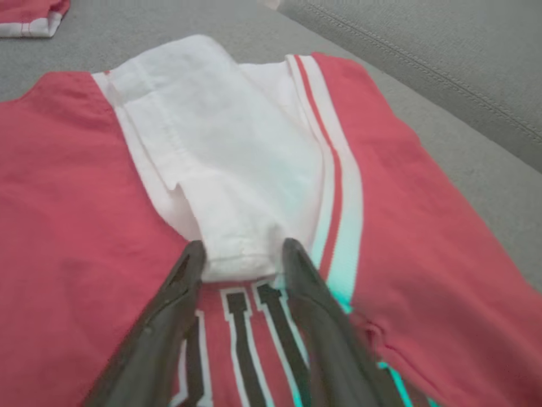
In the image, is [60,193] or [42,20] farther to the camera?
[42,20]

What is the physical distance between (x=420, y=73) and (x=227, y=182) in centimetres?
35.4

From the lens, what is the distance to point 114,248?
10.5 centimetres

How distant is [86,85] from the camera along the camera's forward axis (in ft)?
0.47

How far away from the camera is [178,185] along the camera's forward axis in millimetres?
119

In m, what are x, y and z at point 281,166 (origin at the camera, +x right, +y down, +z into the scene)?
(0.004, -0.016, 0.126)

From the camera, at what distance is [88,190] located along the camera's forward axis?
0.384 ft

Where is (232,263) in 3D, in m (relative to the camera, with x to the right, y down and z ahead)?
(-0.014, 0.022, 0.100)

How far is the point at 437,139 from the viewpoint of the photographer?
20.9 centimetres

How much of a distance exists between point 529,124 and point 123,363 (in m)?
0.44

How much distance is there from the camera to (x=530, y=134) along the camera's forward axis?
333 millimetres

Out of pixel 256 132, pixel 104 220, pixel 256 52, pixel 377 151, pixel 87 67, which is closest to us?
pixel 104 220

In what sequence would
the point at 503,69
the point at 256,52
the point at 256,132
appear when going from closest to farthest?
the point at 256,132 → the point at 256,52 → the point at 503,69

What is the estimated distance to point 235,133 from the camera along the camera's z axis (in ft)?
0.43

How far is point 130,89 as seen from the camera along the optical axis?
14.0cm

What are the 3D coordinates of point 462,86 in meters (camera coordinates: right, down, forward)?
(0.224, -0.137, 0.357)

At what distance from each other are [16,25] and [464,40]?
1.574 feet

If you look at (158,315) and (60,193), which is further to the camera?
(60,193)

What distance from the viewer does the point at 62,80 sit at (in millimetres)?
140

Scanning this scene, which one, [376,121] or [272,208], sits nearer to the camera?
[272,208]

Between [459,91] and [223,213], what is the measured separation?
1.214 ft

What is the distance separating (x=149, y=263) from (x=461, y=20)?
0.52m
